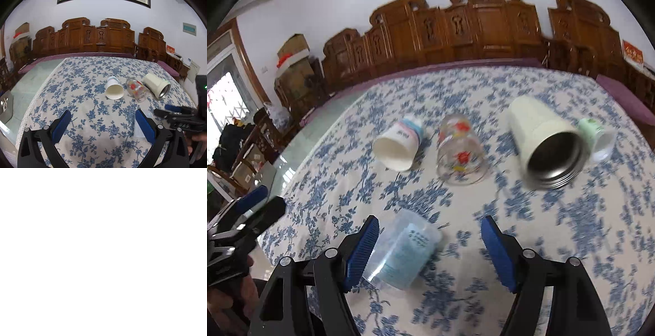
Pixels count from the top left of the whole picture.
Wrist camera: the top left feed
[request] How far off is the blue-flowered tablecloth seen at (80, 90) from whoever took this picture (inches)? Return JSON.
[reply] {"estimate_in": 13.2}
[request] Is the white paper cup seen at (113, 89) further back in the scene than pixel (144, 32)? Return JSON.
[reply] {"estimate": false}
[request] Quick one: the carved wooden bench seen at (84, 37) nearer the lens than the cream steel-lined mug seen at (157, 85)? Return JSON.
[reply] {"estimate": false}
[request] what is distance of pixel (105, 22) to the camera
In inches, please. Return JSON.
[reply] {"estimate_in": 40.4}
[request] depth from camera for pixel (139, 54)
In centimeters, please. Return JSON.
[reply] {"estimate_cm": 101.1}
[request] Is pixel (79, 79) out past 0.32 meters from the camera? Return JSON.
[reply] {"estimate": true}
